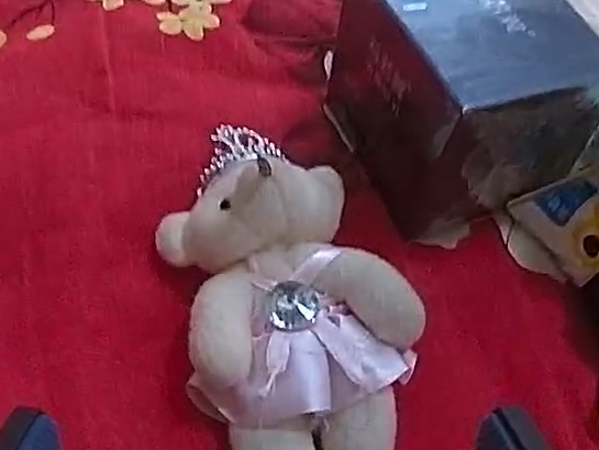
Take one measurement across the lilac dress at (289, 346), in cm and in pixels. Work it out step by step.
Real size ≈ 4.6 cm
Edge pixels: (253, 268), (321, 415)
Size in the image = √((321 − 253)² + (415 − 268)²) = 162 px
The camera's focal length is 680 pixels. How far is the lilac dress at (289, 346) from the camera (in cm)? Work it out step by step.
Depth = focal length × real size ÷ size in the image = 680 × 4.6 ÷ 162 = 19.3 cm
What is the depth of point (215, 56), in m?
0.255
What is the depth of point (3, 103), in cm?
23.2
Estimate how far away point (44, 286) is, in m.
0.204
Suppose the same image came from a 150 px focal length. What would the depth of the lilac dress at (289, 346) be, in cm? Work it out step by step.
Depth = focal length × real size ÷ size in the image = 150 × 4.6 ÷ 162 = 4.3 cm
